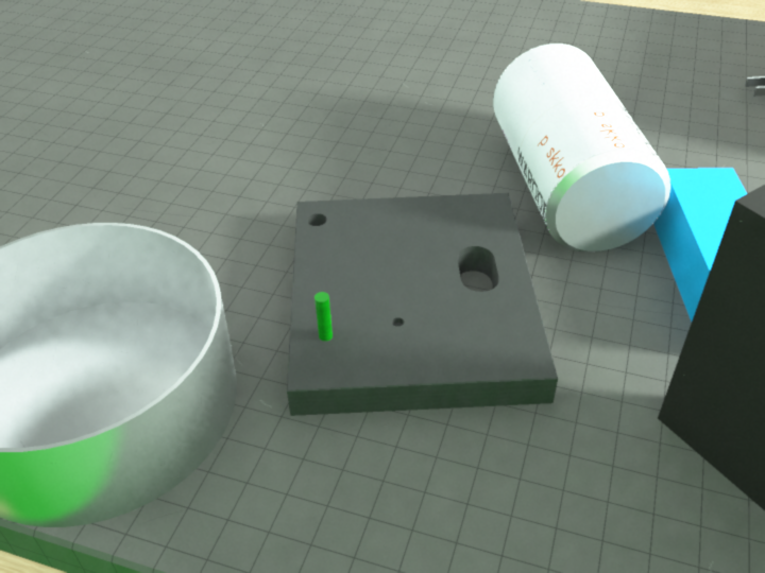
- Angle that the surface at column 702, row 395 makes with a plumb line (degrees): 0
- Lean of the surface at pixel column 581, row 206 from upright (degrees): 0
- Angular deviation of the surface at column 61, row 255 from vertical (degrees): 1
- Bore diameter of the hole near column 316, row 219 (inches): 0.4
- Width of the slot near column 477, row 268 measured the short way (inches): 0.8
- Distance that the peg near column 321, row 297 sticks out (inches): 1.0
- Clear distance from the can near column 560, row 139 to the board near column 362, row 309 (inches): 0.5
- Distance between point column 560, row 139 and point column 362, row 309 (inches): 5.4
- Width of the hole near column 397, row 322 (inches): 0.2
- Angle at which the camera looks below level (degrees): 43
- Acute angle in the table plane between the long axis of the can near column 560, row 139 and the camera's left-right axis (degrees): 82
